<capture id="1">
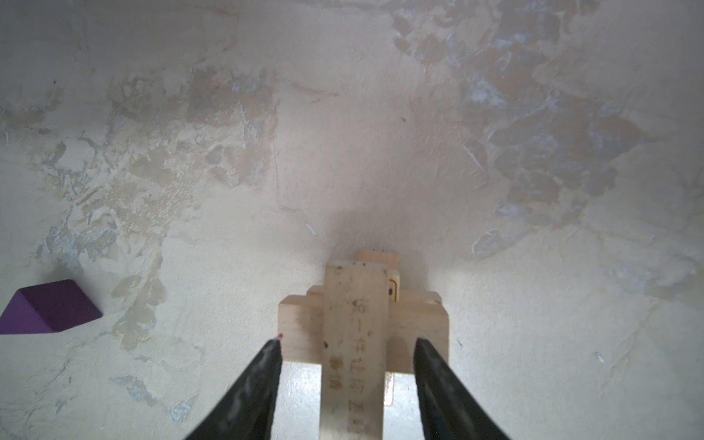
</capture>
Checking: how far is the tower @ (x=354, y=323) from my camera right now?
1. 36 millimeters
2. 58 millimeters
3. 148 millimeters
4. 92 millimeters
4
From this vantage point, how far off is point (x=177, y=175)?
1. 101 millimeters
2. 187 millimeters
2
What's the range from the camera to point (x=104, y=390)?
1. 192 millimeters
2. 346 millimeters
1
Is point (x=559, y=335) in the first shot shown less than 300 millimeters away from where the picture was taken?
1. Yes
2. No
1
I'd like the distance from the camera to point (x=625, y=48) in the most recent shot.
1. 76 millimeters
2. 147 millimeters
2
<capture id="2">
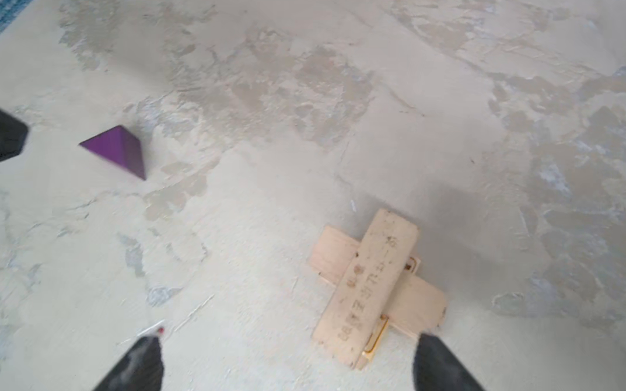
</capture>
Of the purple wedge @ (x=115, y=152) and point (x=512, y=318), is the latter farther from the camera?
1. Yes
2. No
2
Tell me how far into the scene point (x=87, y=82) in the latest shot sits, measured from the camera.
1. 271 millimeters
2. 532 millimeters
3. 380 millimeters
3
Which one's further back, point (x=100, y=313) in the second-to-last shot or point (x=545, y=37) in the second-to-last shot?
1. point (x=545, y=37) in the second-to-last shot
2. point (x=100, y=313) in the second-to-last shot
2
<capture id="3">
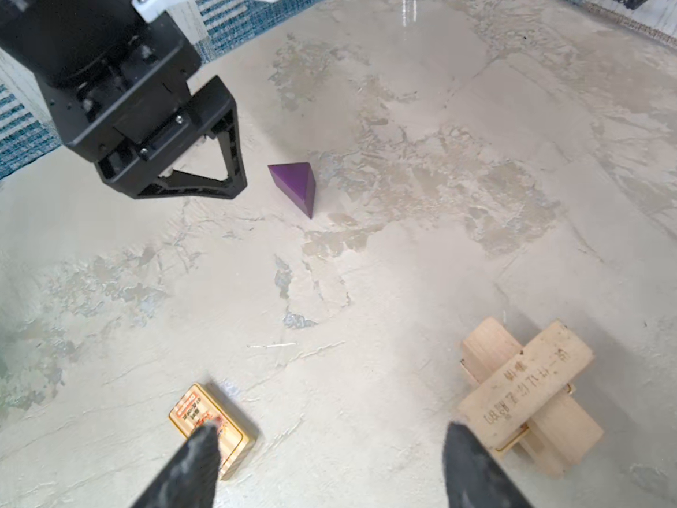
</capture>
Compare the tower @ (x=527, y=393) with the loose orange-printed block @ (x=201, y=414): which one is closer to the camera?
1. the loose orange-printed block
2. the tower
2
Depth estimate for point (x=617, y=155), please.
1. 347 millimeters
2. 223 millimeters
1
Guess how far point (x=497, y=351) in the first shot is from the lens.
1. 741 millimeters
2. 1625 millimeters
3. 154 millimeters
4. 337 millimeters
3
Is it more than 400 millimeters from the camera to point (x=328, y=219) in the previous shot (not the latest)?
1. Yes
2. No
2
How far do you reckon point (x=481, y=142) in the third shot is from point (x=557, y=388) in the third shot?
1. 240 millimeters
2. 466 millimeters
1
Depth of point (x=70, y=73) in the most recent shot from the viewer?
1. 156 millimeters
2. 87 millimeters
1
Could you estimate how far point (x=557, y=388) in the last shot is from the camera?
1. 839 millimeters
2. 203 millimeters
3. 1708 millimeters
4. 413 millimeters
2
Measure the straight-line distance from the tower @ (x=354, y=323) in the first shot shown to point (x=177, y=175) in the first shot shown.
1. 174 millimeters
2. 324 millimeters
1
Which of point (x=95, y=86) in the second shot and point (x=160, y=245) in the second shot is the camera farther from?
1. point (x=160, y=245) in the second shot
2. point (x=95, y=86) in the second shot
2
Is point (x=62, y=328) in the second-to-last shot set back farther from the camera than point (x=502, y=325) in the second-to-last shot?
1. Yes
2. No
1
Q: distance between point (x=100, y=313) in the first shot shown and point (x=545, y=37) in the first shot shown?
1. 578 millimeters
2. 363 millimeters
2
